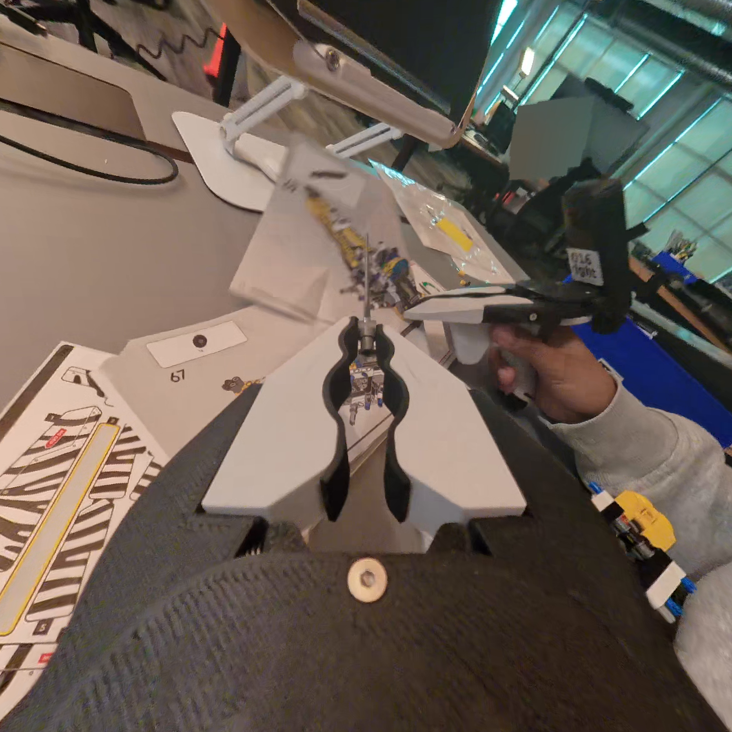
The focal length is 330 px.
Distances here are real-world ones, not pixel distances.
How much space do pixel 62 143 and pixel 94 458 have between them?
9.98 inches

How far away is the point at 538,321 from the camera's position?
24.9 cm

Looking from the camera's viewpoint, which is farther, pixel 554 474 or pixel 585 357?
pixel 585 357

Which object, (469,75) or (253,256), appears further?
(469,75)

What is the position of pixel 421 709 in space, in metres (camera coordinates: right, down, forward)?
(0.007, 0.041, 0.040)

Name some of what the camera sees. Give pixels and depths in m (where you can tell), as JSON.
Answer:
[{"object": "zebra-striped sticker sheet", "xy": [45, 494], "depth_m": 0.131}, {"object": "raised page", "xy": [316, 236], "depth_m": 0.261}, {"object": "black cable", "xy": [86, 170]}, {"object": "blue bin", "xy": [659, 384], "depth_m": 0.428}]

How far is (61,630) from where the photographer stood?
114mm

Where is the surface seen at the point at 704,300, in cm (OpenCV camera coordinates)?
(132.2, -25.4, 124.4)

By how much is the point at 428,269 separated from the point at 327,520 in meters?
0.364

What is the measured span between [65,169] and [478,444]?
323mm

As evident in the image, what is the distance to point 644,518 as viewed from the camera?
239 mm

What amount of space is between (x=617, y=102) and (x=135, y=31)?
6060 millimetres

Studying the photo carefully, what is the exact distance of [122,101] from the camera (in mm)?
319

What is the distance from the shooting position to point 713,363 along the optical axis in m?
0.420

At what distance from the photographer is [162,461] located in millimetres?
156

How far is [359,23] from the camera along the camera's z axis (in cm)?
22.7

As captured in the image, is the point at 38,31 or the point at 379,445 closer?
the point at 379,445

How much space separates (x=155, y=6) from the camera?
152.9 cm
